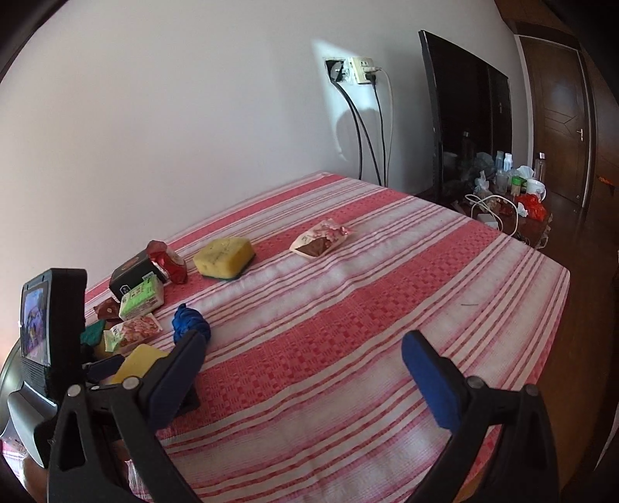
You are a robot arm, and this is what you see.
Tell me the distance from the viewpoint to the spot at pixel (400, 385).

Roughly 14.0 cm

Distance from camera: which is greater, the spot at pixel (289, 442) or the spot at pixel (226, 158)?

The spot at pixel (226, 158)

Compute the depth of the spot at pixel (442, 429) in camera coordinates.

Roughly 10.4 cm

Can you tell me which is farther away, the spot at pixel (137, 216) or the spot at pixel (373, 399)?

The spot at pixel (137, 216)

How far back from the lens is the spot at pixel (289, 359)?

Roughly 18.0 cm

